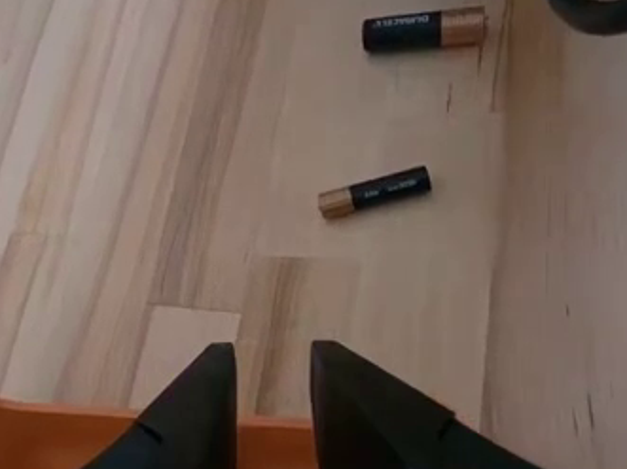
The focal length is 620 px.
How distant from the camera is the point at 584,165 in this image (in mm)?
239

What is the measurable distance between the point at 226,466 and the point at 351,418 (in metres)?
0.018

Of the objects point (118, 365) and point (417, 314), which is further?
point (118, 365)

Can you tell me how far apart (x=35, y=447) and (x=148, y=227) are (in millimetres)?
108

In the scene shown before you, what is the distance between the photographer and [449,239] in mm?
240

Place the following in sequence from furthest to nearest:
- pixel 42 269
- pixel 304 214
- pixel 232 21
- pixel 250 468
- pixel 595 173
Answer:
pixel 232 21 → pixel 42 269 → pixel 304 214 → pixel 595 173 → pixel 250 468

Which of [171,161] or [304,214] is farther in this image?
[171,161]

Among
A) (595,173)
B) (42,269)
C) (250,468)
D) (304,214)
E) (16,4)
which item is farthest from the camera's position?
(16,4)

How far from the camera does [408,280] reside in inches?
9.36

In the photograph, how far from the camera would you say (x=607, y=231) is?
228 mm

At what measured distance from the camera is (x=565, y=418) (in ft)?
0.680

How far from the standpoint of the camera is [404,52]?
27.8 centimetres

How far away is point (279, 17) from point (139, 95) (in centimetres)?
8.0

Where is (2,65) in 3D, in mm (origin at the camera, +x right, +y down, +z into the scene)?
(-189, -104, 353)

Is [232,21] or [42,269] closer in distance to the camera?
[42,269]

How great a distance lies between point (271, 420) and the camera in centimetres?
18.0

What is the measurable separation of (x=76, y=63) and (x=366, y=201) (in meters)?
0.195

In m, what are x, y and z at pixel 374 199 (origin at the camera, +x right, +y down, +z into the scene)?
(0.022, -0.013, 0.248)

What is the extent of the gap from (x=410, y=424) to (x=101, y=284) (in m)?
0.225

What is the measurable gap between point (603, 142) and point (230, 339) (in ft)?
0.510

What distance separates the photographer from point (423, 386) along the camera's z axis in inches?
8.71

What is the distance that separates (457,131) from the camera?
10.12 inches

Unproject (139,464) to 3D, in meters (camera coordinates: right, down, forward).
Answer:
(-0.018, 0.024, 0.061)
